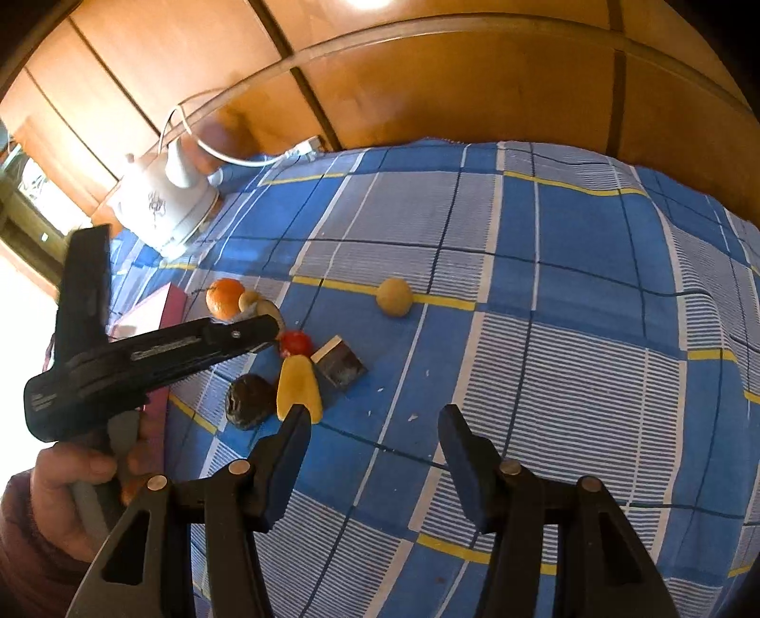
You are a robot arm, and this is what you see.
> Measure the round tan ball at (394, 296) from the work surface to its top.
About 1.7 cm
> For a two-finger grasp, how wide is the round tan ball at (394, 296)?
About 2.7 cm
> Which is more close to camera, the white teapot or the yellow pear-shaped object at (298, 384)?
The yellow pear-shaped object
